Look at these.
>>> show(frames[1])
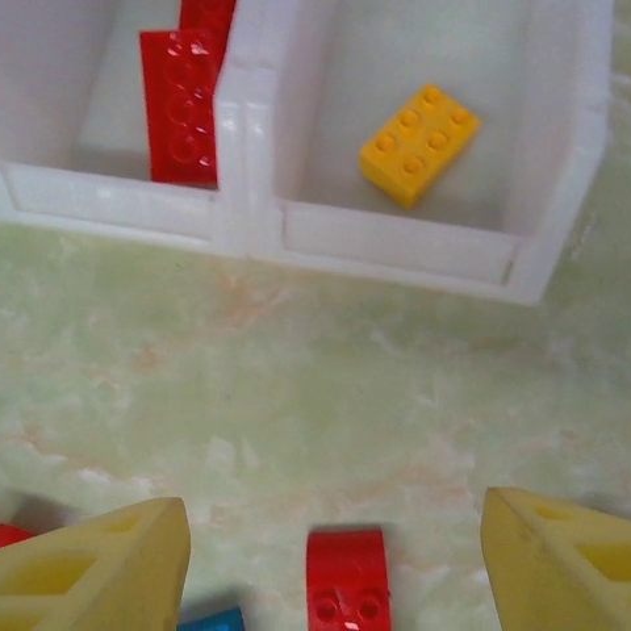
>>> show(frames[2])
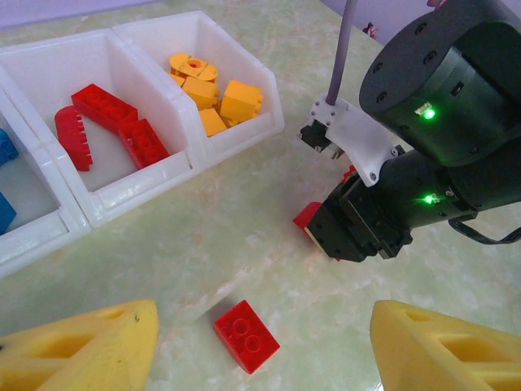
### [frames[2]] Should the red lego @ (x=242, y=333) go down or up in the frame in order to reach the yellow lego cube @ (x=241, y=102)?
Up

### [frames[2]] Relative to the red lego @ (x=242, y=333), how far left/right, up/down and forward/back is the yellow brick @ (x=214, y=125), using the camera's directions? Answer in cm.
Left by 3.8 centimeters, up by 19.0 centimeters, forward by 10.2 centimeters

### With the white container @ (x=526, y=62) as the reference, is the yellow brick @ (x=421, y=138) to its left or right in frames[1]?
Left

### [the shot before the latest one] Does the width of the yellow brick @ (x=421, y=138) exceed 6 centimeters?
No

